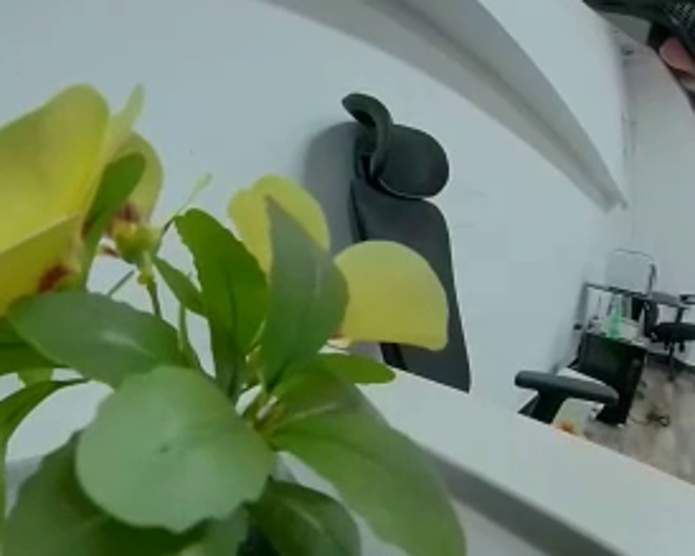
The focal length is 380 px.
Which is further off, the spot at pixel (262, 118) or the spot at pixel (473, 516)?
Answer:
the spot at pixel (262, 118)
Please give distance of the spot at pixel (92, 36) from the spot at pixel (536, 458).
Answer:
roughly 68.1 cm
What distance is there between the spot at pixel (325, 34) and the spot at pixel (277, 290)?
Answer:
roughly 82.0 cm
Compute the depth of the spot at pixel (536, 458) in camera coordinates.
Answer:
roughly 31.5 cm
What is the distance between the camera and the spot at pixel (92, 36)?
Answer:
roughly 41.9 cm
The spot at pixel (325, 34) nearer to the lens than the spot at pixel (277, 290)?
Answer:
no
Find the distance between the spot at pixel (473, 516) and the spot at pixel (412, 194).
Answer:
roughly 69.4 cm
